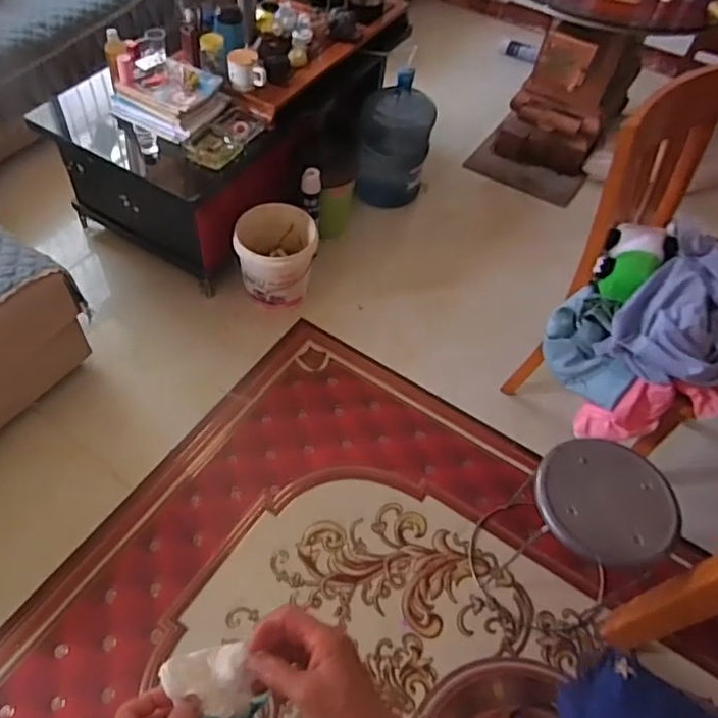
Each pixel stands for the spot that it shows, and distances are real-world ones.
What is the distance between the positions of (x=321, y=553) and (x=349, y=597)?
0.13 meters

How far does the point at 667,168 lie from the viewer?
4.642 ft

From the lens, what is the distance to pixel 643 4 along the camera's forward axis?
1911 mm

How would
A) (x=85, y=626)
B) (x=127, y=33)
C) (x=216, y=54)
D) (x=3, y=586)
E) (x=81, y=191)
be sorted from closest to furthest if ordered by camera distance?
(x=85, y=626) → (x=3, y=586) → (x=216, y=54) → (x=81, y=191) → (x=127, y=33)

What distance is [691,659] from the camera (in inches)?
58.14

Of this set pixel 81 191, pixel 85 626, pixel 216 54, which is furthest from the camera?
pixel 81 191

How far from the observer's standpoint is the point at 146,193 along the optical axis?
5.737 ft

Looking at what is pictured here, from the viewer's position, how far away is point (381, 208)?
223.8 centimetres

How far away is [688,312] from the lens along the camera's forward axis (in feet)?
4.15

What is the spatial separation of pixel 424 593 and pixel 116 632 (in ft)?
2.49

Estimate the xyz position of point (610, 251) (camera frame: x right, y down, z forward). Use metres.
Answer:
(0.554, -0.235, 1.374)

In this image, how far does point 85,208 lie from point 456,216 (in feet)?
4.58

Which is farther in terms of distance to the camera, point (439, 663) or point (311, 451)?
point (311, 451)

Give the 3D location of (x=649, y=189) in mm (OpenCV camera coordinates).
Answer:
(658, -384, 1431)

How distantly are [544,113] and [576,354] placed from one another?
1381 millimetres

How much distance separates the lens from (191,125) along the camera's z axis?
5.439ft

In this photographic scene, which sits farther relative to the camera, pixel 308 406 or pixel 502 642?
pixel 308 406

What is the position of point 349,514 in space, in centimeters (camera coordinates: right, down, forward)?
(-3.3, 42.8, 153.9)

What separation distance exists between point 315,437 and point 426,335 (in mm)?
527

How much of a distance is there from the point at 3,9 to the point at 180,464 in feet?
6.56

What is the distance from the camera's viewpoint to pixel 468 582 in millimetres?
1455

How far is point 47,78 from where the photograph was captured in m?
2.17

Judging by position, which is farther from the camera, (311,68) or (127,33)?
(127,33)
